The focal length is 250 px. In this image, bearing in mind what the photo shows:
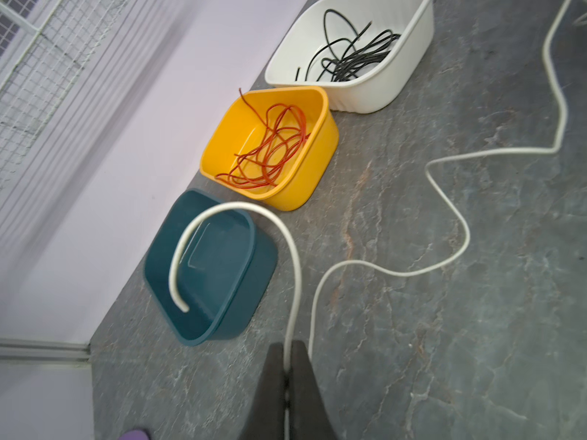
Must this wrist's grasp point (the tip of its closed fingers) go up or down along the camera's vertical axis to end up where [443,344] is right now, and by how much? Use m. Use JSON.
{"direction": "down", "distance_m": 0.045}

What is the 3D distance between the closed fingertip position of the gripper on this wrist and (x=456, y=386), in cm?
17.6

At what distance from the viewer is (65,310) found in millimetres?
547

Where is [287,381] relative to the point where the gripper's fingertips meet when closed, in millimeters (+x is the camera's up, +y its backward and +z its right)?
(4, 19, 3)

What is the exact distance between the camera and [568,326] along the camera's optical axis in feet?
0.576

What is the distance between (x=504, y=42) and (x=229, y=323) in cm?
42.0

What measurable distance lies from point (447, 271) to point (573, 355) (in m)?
0.082

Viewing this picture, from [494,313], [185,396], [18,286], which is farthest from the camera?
[18,286]

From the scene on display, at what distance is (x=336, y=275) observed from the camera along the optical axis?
0.926 ft

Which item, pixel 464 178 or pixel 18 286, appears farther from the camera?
pixel 18 286

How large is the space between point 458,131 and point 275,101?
0.865 ft

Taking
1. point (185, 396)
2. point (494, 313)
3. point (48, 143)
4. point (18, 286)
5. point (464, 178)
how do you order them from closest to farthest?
point (494, 313)
point (464, 178)
point (185, 396)
point (48, 143)
point (18, 286)

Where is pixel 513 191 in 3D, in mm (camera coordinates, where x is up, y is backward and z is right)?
(23, -221, 187)

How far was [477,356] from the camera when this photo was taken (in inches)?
7.66

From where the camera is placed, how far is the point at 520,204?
215 millimetres

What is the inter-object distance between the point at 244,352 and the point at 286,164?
10.29 inches

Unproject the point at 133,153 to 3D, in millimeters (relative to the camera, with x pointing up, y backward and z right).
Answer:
(138, -526, -352)

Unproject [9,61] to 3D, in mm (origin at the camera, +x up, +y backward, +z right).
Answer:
(239, -374, -458)

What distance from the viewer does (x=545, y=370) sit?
174mm

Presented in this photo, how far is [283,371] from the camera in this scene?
0.077 meters

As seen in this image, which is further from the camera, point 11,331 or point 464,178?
point 11,331

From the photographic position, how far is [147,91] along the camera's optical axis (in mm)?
504

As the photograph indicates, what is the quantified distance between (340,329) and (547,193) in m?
0.205

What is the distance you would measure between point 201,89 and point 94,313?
0.571 meters

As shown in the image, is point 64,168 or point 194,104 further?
point 194,104

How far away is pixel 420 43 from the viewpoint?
302 millimetres

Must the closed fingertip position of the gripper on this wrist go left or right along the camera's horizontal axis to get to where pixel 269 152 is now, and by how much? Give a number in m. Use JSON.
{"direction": "left", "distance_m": 0.037}
